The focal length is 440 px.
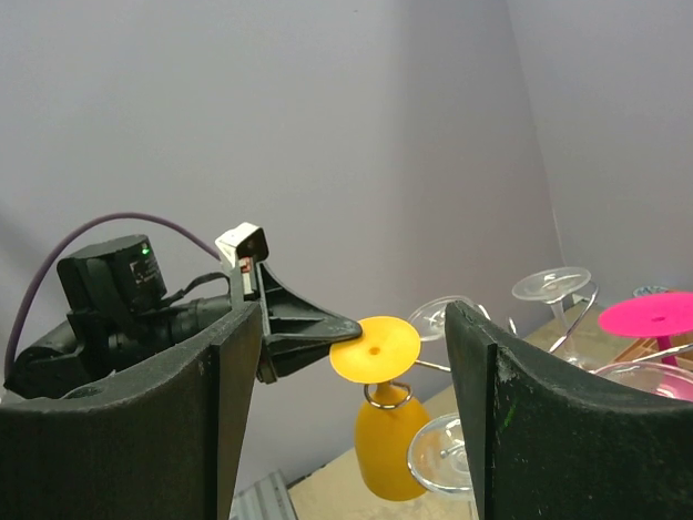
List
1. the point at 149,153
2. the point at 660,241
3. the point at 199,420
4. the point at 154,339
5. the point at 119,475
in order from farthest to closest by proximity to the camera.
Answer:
1. the point at 660,241
2. the point at 149,153
3. the point at 154,339
4. the point at 199,420
5. the point at 119,475

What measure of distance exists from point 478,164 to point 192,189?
52.7 centimetres

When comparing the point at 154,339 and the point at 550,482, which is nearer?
the point at 550,482

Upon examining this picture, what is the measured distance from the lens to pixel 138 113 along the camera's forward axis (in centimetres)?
65.1

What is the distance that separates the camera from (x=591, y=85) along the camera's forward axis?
0.721 metres

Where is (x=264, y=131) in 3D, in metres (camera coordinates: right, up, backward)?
(-0.133, 0.209, -0.711)

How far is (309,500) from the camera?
0.717m

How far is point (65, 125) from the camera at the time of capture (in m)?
0.626

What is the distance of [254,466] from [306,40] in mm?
746

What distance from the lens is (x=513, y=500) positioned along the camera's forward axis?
86 millimetres

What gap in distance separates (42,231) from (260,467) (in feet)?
1.757

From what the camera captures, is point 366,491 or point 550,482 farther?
point 366,491

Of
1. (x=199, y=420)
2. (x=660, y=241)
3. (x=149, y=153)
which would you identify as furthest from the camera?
(x=660, y=241)

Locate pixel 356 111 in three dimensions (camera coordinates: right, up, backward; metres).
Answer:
(0.017, 0.256, -0.751)

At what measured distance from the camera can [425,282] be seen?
85.0cm

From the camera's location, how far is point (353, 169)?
76.7 centimetres

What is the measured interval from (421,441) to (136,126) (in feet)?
2.005

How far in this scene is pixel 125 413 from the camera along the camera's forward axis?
2.49 inches

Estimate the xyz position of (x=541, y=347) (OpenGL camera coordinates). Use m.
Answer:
(0.387, -0.174, -0.850)

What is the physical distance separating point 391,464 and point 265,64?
60.7 centimetres

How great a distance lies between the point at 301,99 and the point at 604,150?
1.756 ft

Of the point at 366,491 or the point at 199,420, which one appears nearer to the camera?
the point at 199,420

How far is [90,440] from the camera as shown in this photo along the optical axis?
55 millimetres
